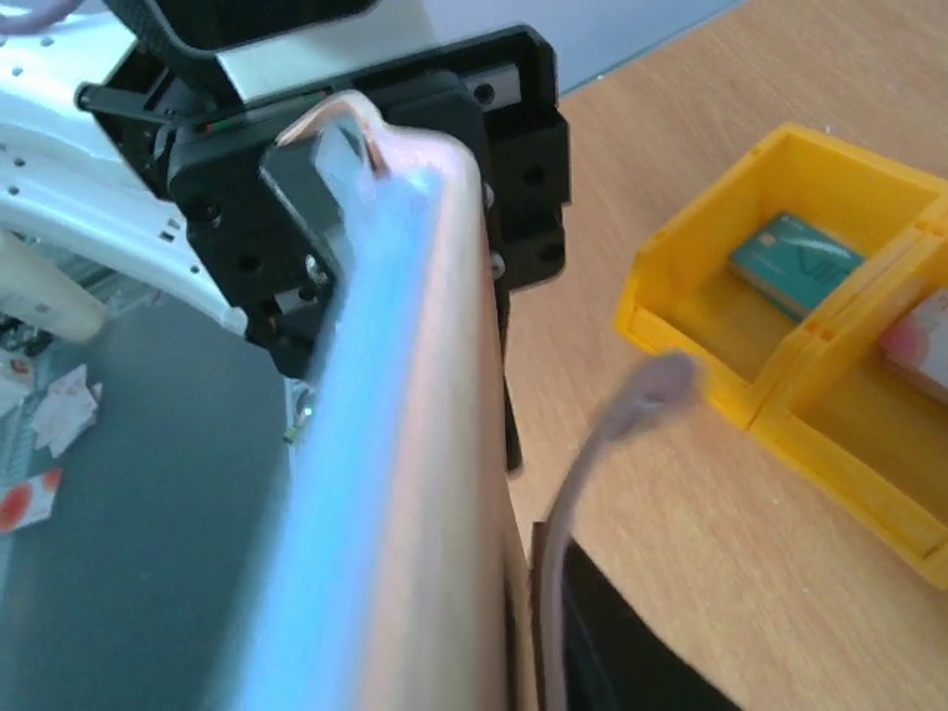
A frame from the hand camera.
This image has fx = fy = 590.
Relative to my gripper, is the yellow tray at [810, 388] on the left or the right? Tell me briefly.

I'd say right.

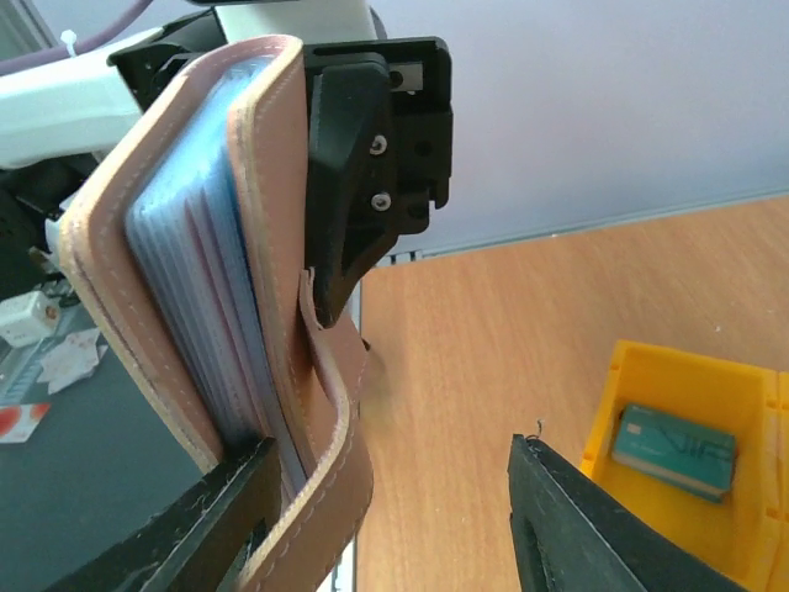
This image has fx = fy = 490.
Relative to my gripper, is the card holder at [316, 363] on the left or the right? Tell me briefly.

I'd say left.

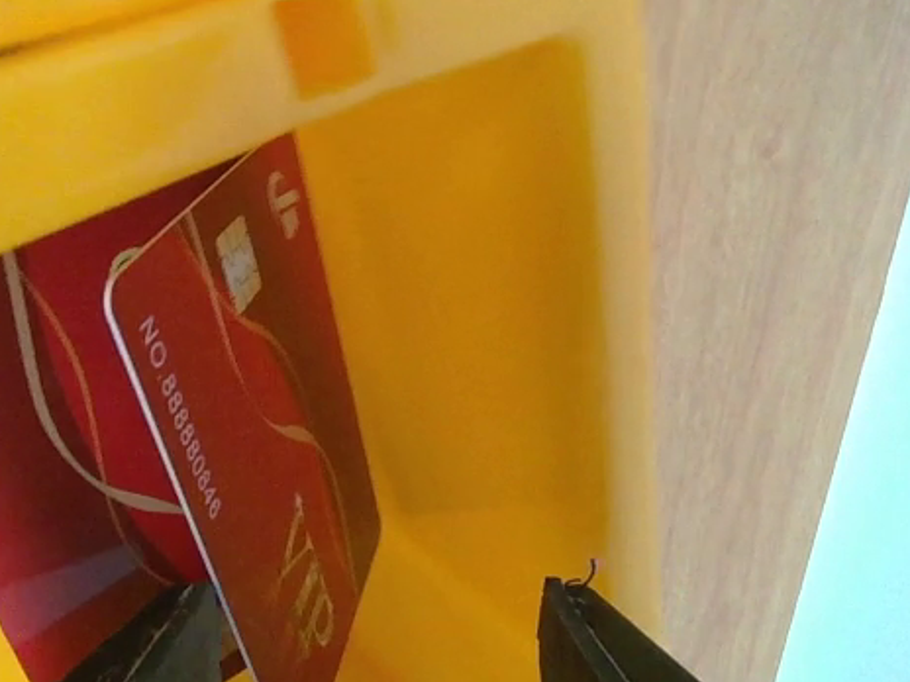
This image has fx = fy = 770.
Relative to my gripper, is the reddish card at [218, 310] on the left or the right? Tell me briefly.

I'd say left.

